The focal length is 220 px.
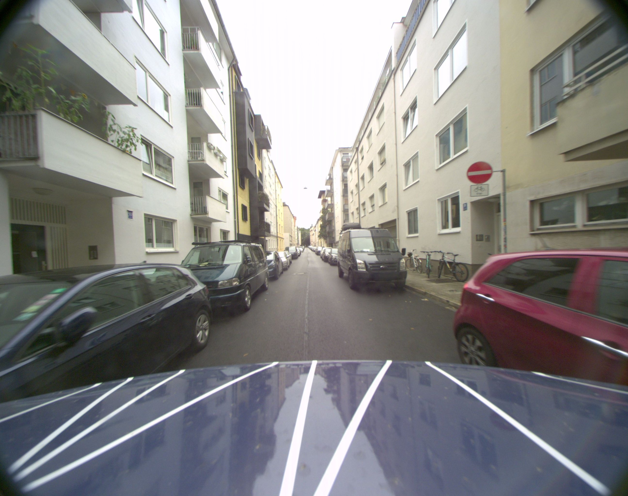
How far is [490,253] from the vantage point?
24.4 feet

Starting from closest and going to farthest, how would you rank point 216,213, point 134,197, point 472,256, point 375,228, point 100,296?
1. point 100,296
2. point 134,197
3. point 472,256
4. point 216,213
5. point 375,228

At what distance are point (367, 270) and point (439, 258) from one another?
164 inches

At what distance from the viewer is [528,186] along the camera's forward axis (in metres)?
5.18

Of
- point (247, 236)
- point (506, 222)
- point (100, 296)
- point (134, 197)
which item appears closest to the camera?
point (100, 296)

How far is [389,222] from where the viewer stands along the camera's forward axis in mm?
15361

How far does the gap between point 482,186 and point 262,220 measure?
2204 centimetres

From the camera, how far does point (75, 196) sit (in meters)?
5.47

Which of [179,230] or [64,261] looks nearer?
[64,261]

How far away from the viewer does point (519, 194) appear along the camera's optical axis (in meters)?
5.40

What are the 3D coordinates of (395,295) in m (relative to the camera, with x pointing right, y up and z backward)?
(2.72, -1.53, -7.48)

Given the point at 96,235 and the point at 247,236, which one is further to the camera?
the point at 247,236

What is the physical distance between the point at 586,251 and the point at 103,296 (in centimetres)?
741

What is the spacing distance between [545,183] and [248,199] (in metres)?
20.7

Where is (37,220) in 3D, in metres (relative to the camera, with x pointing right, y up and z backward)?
(-7.14, 0.79, -5.68)

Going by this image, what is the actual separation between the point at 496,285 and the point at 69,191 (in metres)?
8.26

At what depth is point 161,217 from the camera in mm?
8597

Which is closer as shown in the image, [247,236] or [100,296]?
[100,296]

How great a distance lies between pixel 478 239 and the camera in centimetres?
743

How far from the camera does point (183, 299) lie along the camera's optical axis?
10.8 feet

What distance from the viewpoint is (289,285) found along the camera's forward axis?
10.0 m

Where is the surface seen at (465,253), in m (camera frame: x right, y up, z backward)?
(5.30, -0.11, -7.77)

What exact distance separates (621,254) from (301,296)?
6947 millimetres
